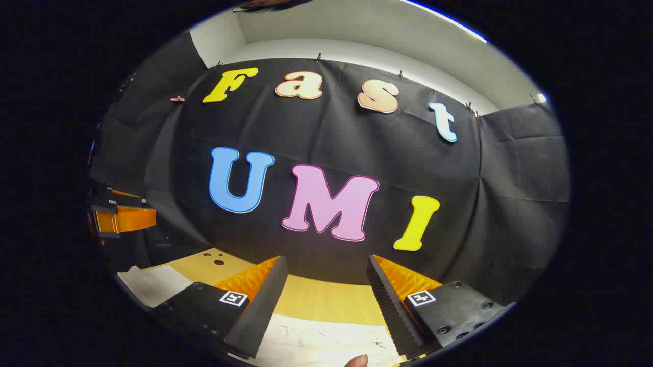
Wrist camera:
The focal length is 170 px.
The spot at (347, 266) — depth?
About 64.6 centimeters from the camera.

Need depth of the spot at (303, 86) from the camera.
The depth is 58.9 centimeters.

What's the range from the camera to the spot at (429, 262)?
Its depth is about 64.6 centimeters.

Depth reading at the spot at (289, 158)?
Maybe 59.9 centimeters.

